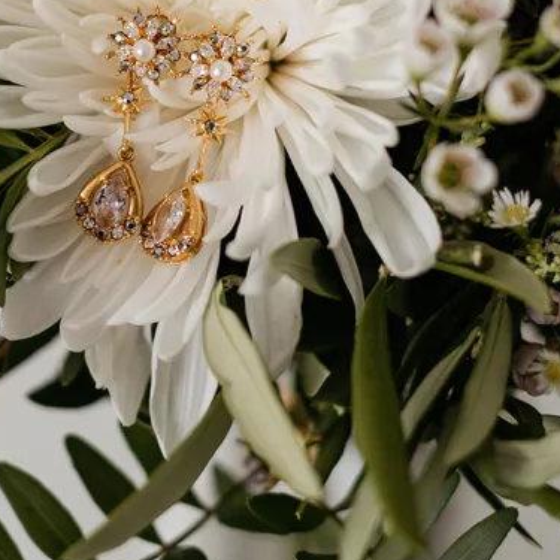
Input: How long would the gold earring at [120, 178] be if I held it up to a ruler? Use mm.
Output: Roughly 39 millimetres.
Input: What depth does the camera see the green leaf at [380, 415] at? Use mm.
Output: About 253 millimetres.
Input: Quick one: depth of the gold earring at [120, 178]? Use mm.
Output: Somewhere near 288 millimetres.
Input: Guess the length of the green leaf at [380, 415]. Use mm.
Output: around 36 millimetres
